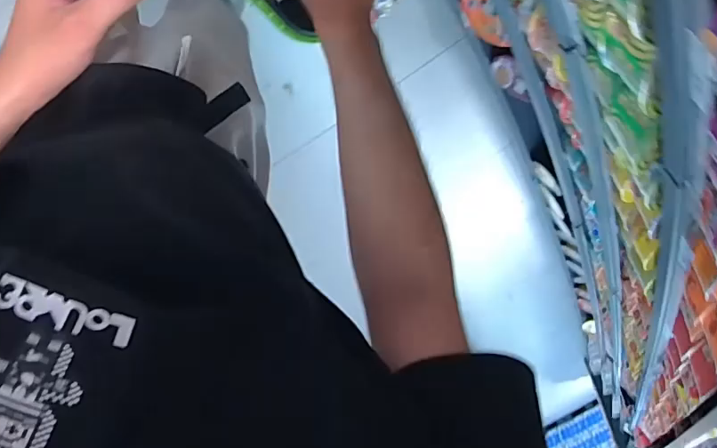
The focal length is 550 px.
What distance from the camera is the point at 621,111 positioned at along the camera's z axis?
0.74 m

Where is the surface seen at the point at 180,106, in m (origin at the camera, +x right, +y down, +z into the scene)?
(-0.161, -0.108, 0.469)

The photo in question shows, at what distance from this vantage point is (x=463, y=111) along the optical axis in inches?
77.78

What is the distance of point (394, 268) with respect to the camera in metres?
0.46

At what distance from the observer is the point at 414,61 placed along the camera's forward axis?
1.78 m

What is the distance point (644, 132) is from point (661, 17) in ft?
0.96

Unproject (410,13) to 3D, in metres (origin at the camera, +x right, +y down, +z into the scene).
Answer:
(0.186, -0.633, 1.601)

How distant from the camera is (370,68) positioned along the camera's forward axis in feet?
1.56

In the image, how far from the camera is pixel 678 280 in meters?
0.93

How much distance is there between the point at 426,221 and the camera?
47.9cm

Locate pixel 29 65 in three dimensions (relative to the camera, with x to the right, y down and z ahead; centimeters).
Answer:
(-18.2, -8.8, 25.6)

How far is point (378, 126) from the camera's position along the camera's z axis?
0.47 meters

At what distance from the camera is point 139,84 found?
44.9 centimetres
